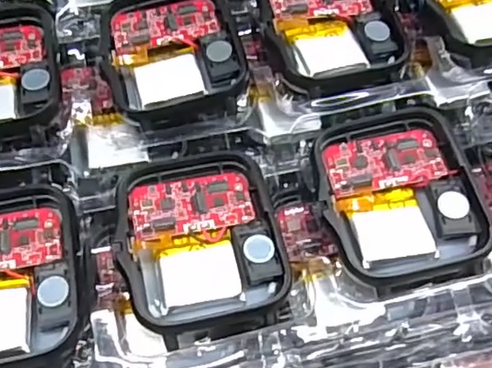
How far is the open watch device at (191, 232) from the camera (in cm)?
13.8
